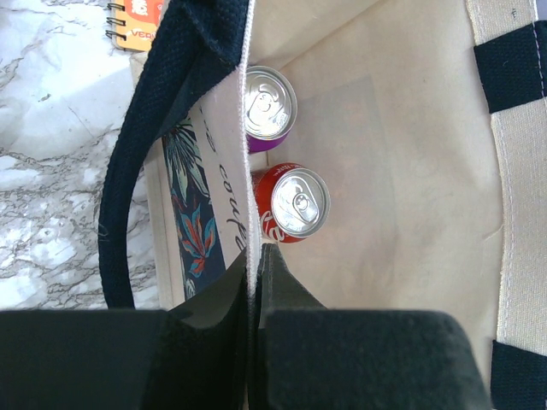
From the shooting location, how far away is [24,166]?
0.27m

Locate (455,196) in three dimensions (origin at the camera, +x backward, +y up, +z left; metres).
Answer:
(-0.225, 0.009, -0.121)

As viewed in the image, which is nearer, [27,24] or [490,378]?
[490,378]

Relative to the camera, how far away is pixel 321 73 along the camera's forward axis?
0.28 m

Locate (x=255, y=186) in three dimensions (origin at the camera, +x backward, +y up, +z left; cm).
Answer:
(-26.4, 1.8, 1.6)

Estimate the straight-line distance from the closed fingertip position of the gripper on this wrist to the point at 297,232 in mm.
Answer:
114

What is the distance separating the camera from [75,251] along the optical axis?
288mm

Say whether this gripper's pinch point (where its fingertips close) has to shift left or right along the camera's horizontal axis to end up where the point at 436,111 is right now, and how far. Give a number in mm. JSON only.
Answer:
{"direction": "right", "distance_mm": 111}

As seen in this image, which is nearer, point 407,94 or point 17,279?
point 407,94

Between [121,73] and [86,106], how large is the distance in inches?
1.74

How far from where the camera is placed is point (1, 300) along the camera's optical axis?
0.869 ft

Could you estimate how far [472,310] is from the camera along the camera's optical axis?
225 mm

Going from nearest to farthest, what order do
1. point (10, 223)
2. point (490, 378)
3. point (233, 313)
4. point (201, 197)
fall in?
point (233, 313) < point (201, 197) < point (490, 378) < point (10, 223)

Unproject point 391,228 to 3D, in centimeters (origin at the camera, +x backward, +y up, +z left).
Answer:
(-27.2, -1.5, -9.3)

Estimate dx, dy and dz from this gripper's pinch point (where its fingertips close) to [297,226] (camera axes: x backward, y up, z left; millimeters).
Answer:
(-111, 5, -23)

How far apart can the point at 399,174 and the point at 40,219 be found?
0.29 meters

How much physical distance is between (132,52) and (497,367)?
378 millimetres

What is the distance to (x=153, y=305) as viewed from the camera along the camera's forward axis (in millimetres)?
318

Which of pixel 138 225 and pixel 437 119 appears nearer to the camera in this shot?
pixel 437 119

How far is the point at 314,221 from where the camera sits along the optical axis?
268mm

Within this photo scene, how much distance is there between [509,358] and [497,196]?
99 millimetres

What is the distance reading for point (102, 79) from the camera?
296 mm

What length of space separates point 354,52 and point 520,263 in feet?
0.59

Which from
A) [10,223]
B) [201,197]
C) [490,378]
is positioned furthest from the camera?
[10,223]

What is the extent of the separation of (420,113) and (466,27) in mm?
56

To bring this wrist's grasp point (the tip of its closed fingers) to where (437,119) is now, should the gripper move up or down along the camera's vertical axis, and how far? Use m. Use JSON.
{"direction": "up", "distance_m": 0.078}

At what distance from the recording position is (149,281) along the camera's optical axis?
317mm
